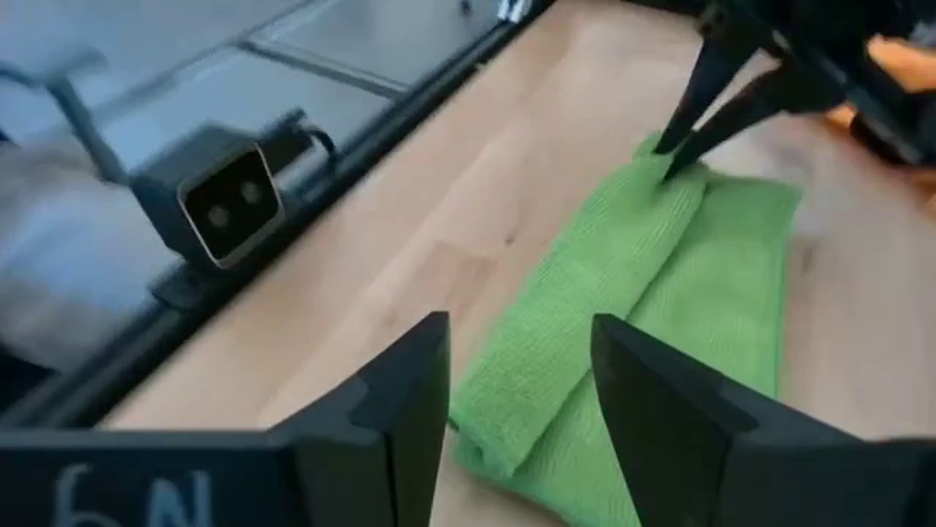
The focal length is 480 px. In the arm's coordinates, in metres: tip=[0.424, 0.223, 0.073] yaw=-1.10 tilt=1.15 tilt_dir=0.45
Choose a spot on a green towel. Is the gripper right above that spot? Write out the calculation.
Green towel: pixel (664, 258)
Going straight down, the gripper lands at: (487, 475)
Offset right in the image ≈ 0.084 m
Offset up in the image ≈ 0.097 m
Image right, in the arm's axes = (cos(yaw), sin(yaw)) = (cos(-1.10), sin(-1.10)) = (0.454, -0.891)
Image up, in the arm's axes = (-sin(yaw), cos(yaw)) = (0.891, 0.454)
Move = offset right × image right + offset up × image up = 0.084 × (0.454, -0.891) + 0.097 × (0.891, 0.454) = (0.125, -0.031) m
New position = tip + move = (0.424, 0.223) + (0.125, -0.031) = (0.549, 0.192) m
Length of the move = √(0.125² + (-0.031)²) = 0.129 m
Lined up (within 0.02 m)? 0.129 ≥ 0.02, so no
